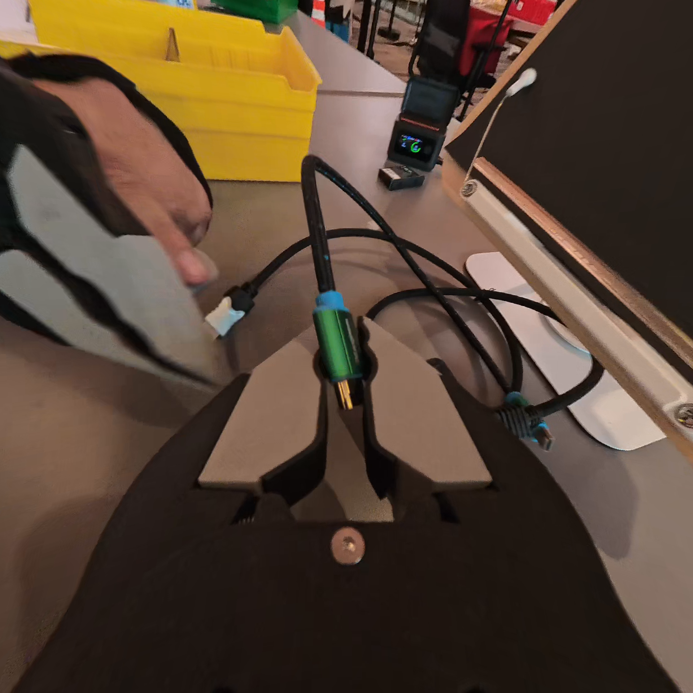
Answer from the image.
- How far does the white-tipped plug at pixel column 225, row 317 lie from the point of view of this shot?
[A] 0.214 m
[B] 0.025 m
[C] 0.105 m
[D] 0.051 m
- A
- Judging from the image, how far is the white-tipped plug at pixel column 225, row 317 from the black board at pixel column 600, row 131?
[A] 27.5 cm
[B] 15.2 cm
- A
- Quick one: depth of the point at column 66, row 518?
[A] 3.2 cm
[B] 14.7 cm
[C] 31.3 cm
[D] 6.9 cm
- B
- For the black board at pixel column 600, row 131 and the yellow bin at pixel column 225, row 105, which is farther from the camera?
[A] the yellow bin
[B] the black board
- A
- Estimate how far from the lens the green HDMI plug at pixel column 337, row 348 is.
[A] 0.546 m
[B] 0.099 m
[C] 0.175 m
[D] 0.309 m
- B
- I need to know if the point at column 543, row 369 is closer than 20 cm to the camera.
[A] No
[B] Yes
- A
